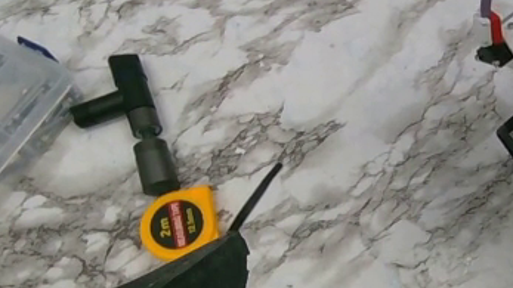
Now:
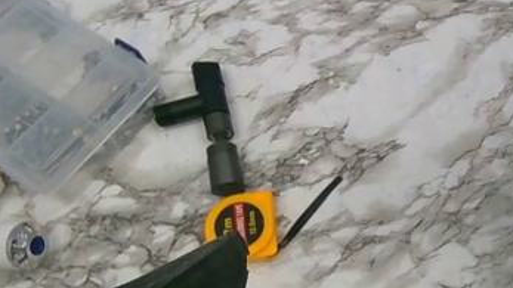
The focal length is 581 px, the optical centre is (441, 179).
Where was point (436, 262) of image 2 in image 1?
[388, 241]
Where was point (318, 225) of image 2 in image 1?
[262, 215]
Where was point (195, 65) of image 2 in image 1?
[112, 59]
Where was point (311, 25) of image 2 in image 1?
[234, 6]
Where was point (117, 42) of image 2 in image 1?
[20, 40]
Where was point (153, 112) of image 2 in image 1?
[70, 114]
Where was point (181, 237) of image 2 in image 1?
[116, 243]
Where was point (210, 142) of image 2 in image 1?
[137, 140]
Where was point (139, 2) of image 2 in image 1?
out of view
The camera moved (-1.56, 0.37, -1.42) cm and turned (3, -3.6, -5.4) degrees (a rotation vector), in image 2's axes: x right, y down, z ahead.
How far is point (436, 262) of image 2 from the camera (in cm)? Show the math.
In image 1: (388, 241)
Lens distortion: small
Corrected for the turn = (388, 241) rotated by (-3, 3.6, 5.4) degrees = (417, 268)
Shift in x = 417 - 436 = -19 px
Pixels from centre = 417 - 441 = -24 px
Depth = (focal length · move right - pixels from centre · move ahead) / shift = (581 · (-1.56) - (-24) · (-1.42)) / (-19) = (-906.36 - 34.08) / (-19) = -940.44 / (-19) = 49.5 cm
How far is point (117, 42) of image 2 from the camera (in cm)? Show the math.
In image 1: (20, 40)
Lens distortion: too large to triangulate
Depth by eye ≈ 50.3 cm
